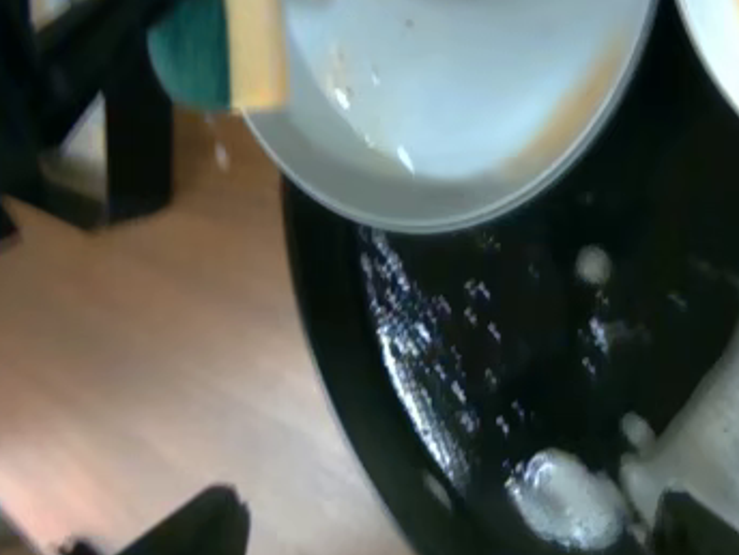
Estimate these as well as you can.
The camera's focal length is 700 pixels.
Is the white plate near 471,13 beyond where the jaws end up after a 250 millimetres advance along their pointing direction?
No
